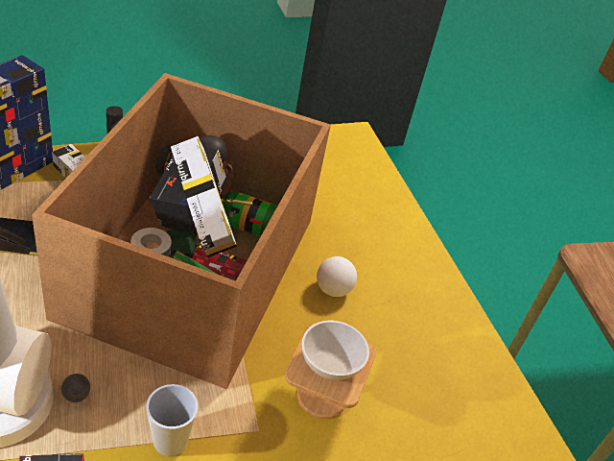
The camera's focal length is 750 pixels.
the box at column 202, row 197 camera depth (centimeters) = 107.9
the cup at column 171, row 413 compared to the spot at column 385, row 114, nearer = cup at column 171, row 413
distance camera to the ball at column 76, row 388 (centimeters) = 100.8
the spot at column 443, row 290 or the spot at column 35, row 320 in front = spot at column 35, row 320
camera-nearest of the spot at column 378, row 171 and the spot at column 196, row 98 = spot at column 196, row 98
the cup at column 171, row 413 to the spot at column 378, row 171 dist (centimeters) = 71.0
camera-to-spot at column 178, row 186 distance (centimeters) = 113.1
